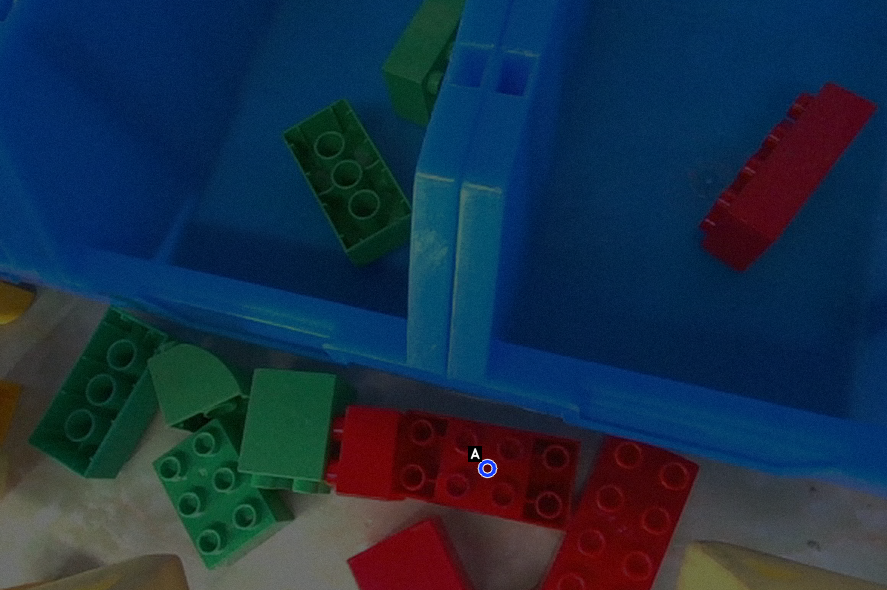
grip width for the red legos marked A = 3.0 centimeters
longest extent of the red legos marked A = 6.3 centimeters
